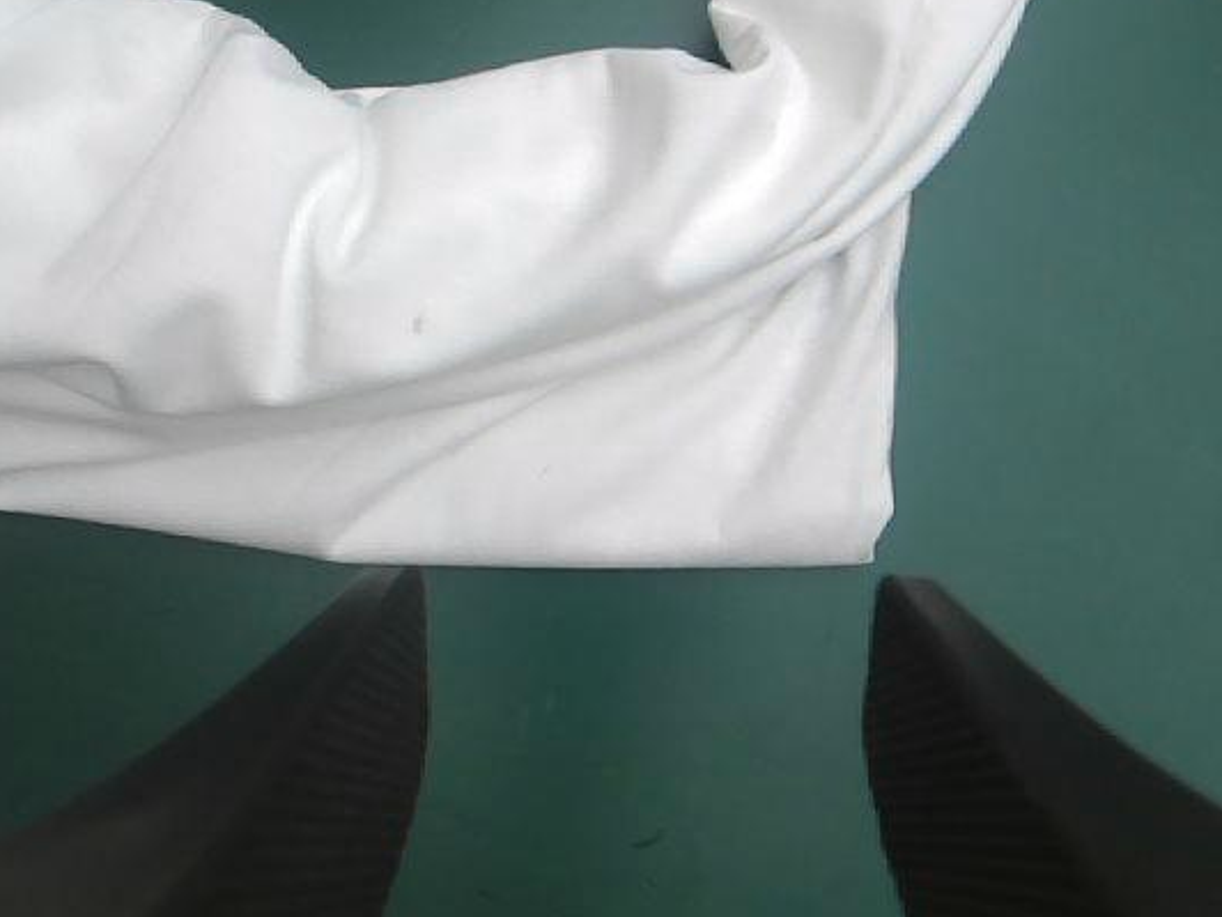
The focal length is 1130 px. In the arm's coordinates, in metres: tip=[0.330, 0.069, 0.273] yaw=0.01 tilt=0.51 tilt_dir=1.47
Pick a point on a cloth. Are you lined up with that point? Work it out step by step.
Cloth: at (554, 311)
Where the gripper would land: (591, 574)
Offset right in the picture ≈ -0.012 m
Offset up in the picture ≈ 0.064 m
Picture right, in the arm's axes = (cos(yaw), sin(yaw)) = (cos(0.01), sin(0.01)) = (1.000, 0.010)
Picture up, in the arm's axes = (-sin(yaw), cos(yaw)) = (-0.010, 1.000)
Move = offset right × picture right + offset up × picture up = -0.012 × (1.000, 0.010) + 0.064 × (-0.010, 1.000) = (-0.013, 0.064) m
Target = tip + move = (0.330, 0.069) + (-0.013, 0.064) = (0.317, 0.133) m
Length of the move = √((-0.013)² + 0.064²) = 0.065 m
Lined up (within 0.02 m)? 0.065 ≥ 0.02, so no
